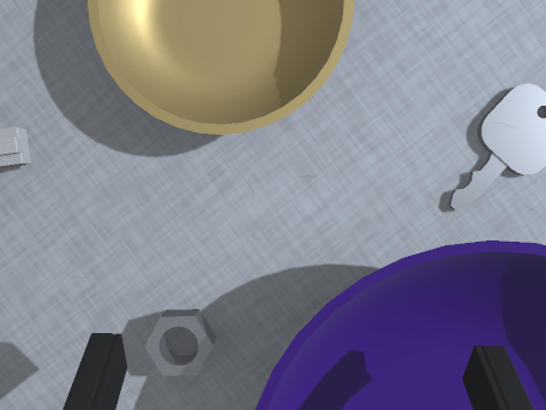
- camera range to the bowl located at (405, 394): 175 mm
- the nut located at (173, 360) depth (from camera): 172 mm
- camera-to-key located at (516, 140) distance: 174 mm
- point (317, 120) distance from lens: 177 mm
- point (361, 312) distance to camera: 159 mm
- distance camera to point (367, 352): 172 mm
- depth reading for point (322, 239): 178 mm
